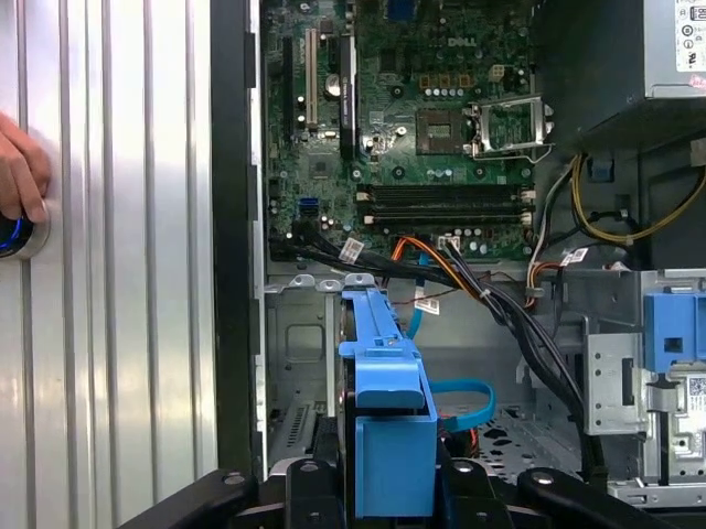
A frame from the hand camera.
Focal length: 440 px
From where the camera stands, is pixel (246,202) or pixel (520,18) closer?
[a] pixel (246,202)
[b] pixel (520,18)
a
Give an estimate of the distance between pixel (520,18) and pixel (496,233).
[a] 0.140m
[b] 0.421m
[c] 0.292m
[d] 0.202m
d
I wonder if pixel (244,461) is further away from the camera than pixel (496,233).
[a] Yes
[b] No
b
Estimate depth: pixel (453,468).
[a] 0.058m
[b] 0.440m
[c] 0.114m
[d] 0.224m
c
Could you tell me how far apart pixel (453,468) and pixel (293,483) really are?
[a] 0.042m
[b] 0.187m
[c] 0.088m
a
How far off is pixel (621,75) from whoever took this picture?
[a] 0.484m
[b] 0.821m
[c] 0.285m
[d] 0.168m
c
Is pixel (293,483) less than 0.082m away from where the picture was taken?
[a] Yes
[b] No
b
